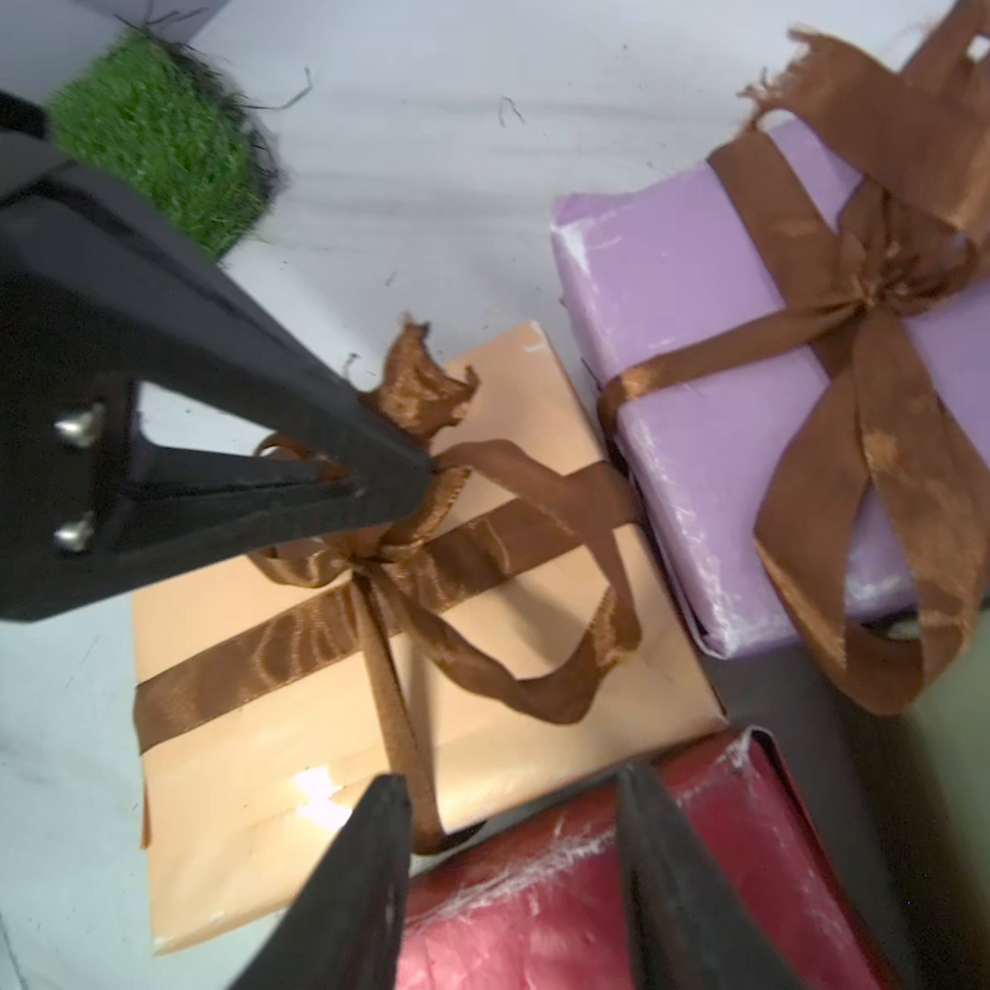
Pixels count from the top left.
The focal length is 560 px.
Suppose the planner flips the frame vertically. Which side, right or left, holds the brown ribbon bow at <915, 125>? Right
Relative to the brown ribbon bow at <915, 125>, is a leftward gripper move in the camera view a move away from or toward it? Away from
